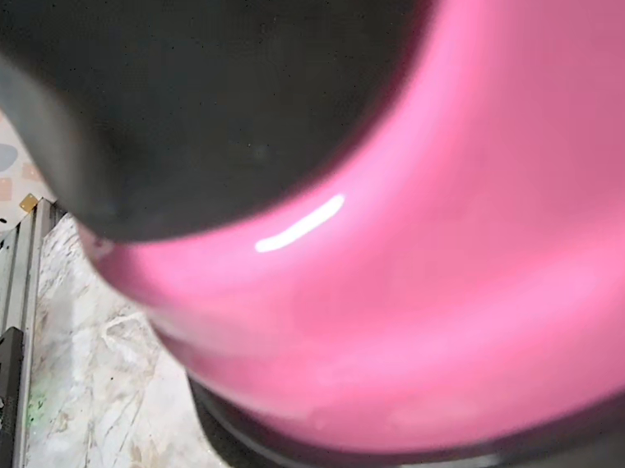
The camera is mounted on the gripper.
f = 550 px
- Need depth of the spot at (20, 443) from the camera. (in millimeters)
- Around 374mm
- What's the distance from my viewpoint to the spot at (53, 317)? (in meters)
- Around 0.453m
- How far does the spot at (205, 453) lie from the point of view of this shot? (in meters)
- Around 0.261m
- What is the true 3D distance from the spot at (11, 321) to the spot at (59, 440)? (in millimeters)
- Around 200mm
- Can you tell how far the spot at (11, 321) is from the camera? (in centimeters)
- Around 50.0cm
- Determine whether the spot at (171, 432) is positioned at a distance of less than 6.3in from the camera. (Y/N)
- N
